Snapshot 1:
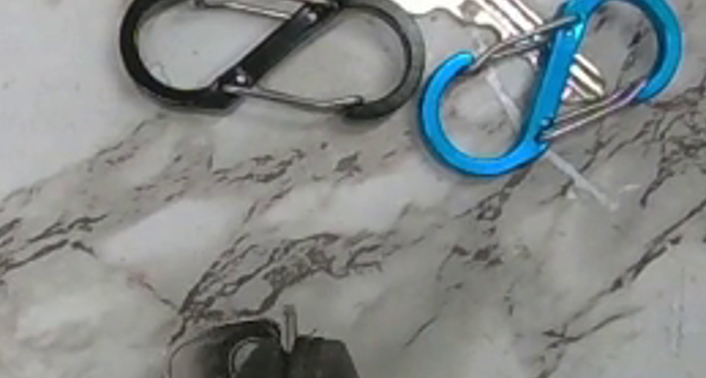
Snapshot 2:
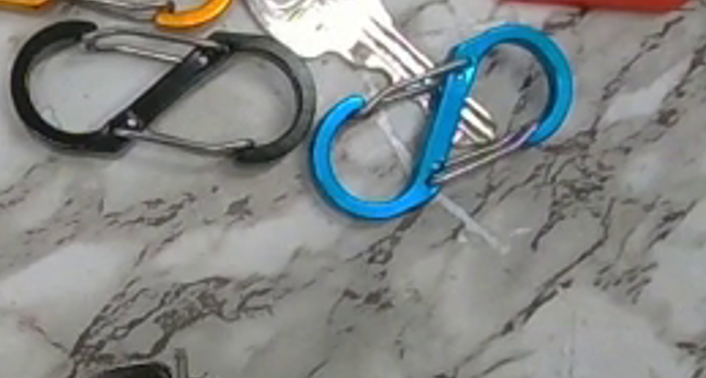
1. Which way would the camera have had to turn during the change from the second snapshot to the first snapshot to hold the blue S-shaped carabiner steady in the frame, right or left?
right
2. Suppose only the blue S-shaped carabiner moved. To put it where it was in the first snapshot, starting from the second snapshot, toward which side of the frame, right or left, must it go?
right
